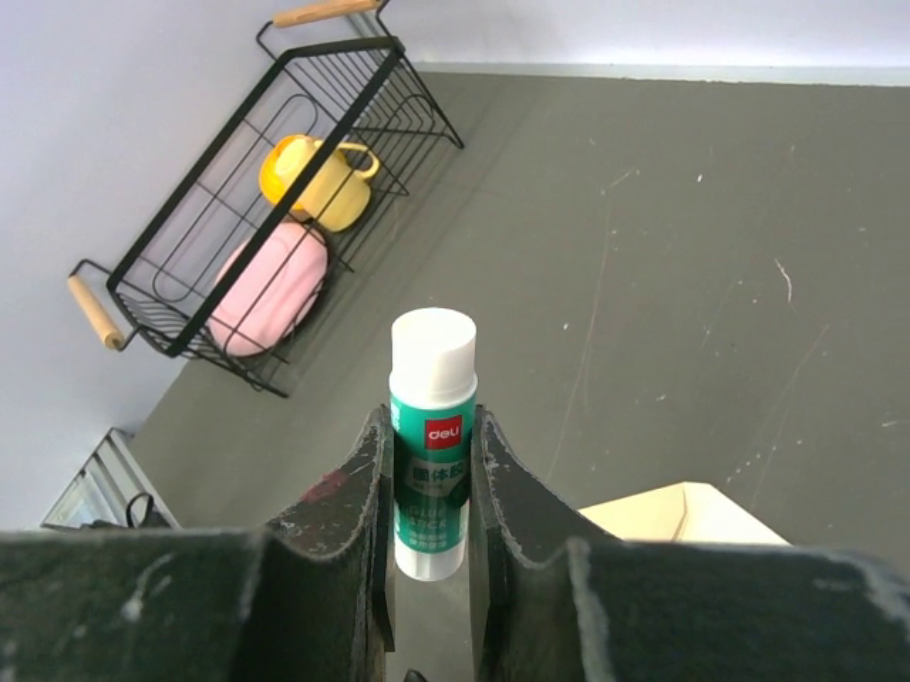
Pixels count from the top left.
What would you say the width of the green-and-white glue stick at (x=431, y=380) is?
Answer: roughly 0.7 inches
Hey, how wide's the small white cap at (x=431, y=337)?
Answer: Probably around 0.7 inches.
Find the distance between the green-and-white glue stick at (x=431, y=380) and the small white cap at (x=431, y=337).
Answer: They're about 0.3 inches apart.
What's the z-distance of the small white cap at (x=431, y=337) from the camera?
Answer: Around 4.4 inches.
